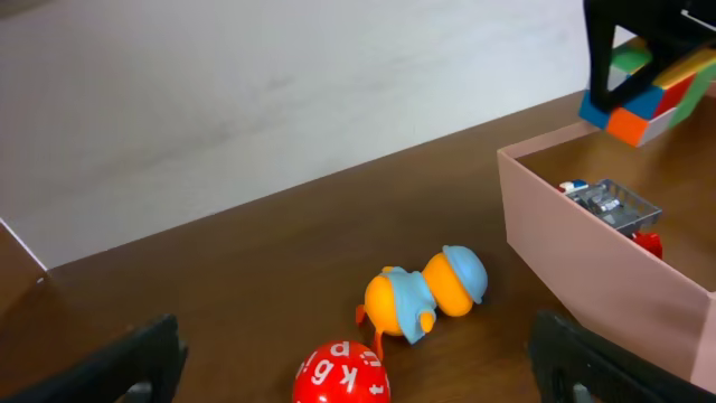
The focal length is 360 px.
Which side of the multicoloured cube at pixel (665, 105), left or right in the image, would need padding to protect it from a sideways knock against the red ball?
left
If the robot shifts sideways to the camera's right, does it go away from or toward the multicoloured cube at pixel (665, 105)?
toward
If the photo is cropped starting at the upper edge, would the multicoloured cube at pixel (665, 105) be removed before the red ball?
yes
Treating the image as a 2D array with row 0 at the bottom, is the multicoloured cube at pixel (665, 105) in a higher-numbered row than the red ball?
yes
